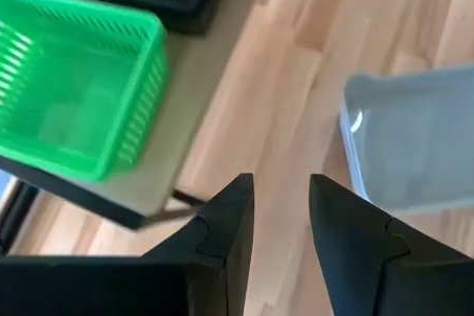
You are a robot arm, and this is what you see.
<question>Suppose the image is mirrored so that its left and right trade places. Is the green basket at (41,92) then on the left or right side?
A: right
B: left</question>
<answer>A</answer>
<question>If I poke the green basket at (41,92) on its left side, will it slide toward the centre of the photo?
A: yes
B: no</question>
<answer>A</answer>
